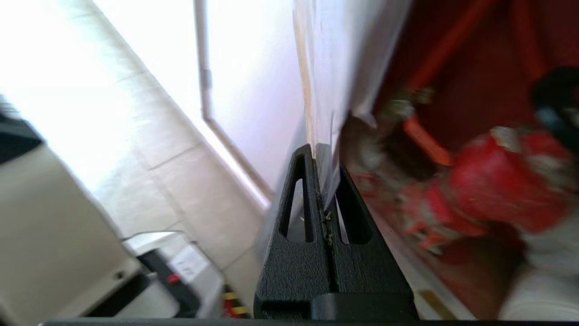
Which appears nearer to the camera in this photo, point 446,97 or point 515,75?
point 515,75

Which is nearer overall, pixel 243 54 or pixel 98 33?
pixel 243 54

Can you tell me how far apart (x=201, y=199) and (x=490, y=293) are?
1.188m

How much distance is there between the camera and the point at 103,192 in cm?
131.1

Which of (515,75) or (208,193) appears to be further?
(208,193)

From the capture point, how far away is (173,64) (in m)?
1.263

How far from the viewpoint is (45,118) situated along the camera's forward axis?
144.3 cm

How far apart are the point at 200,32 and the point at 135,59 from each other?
2.888 feet

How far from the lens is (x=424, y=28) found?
0.341 m

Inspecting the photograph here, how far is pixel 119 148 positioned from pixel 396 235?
1.410m

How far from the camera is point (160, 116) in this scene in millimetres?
1558

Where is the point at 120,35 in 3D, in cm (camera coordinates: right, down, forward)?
(-96.9, -72.4, 166.1)

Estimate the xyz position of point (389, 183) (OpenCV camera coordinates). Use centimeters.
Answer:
(15.9, 3.3, 47.1)

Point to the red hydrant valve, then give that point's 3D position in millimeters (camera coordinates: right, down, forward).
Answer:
(493, 185), at (215, 24, 309)

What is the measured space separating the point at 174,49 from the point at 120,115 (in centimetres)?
59.1

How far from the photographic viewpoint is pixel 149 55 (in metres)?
1.446

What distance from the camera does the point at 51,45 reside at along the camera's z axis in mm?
1685

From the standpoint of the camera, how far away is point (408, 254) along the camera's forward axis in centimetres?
43.5
